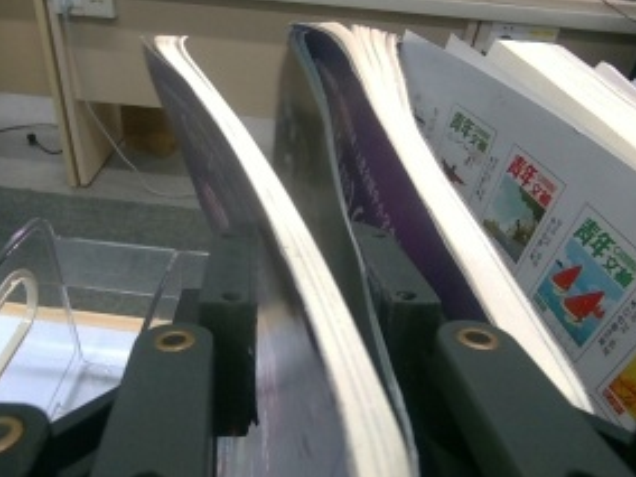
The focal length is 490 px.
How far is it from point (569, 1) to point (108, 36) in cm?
125.6

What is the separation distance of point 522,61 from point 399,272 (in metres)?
0.14

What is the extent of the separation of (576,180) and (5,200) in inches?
69.19

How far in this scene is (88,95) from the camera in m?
1.45

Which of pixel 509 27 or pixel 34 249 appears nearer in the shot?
pixel 34 249

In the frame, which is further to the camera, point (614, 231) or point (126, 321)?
point (126, 321)

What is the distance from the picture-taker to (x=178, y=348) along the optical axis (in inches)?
2.52

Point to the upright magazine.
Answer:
(274, 296)

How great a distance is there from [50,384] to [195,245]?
1.16 metres

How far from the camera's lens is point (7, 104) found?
2023 mm

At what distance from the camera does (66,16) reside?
1294mm

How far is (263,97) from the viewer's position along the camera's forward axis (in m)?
1.46

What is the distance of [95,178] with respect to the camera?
1.69 meters

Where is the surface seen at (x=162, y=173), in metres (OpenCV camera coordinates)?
(-0.587, -0.245, 1.774)

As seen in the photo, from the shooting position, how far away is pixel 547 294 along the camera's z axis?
5.83 inches

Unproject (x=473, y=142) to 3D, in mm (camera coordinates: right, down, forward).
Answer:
(53, -33, 175)

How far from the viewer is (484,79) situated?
0.17 meters

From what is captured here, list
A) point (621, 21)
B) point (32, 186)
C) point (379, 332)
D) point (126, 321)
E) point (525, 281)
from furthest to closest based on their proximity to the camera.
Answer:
point (32, 186) > point (621, 21) > point (126, 321) > point (525, 281) > point (379, 332)
